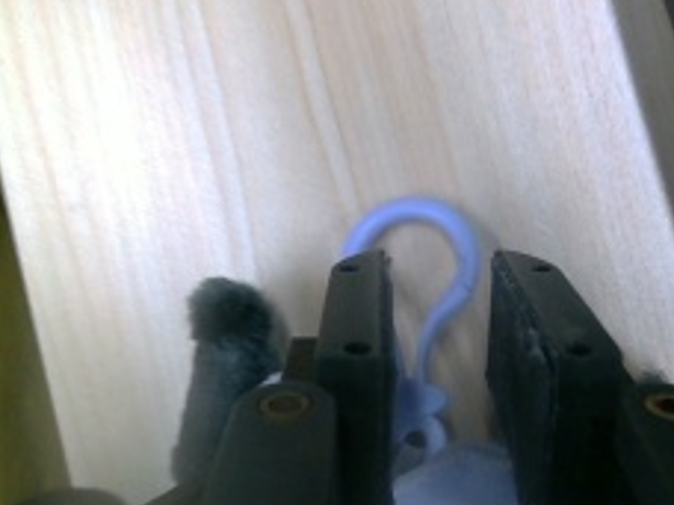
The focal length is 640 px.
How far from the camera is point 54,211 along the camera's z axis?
0.519 feet

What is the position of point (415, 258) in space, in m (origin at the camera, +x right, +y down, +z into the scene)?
(0.016, 0.001, 0.131)

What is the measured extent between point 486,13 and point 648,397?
0.085 meters

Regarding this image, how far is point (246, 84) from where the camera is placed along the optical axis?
0.142 meters

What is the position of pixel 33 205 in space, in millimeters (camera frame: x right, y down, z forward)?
(-73, -11, 160)

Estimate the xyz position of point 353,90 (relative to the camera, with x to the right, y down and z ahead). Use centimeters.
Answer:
(0.4, -3.4, 13.4)

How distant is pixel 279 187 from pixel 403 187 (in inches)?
1.08

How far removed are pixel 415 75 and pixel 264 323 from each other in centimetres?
5.8

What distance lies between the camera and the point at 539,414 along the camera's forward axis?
75 mm

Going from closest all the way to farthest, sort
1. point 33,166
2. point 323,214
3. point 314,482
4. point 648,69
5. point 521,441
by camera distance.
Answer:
point 314,482, point 521,441, point 648,69, point 323,214, point 33,166

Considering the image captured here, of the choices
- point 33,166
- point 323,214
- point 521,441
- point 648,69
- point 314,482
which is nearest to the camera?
point 314,482

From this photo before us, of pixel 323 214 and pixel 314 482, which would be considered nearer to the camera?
pixel 314 482

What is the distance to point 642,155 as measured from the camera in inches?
4.59

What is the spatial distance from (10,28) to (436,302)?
12.2cm

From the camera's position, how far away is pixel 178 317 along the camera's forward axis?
0.486ft

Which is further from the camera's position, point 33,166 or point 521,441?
point 33,166

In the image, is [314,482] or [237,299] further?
[237,299]

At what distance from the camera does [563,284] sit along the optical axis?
0.086 meters

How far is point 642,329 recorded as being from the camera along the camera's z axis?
4.60 inches

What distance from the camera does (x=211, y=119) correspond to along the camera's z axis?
145 mm

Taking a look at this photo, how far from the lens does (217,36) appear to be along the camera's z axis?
0.472ft

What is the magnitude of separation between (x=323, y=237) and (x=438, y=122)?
3.4 cm

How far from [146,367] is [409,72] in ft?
0.291
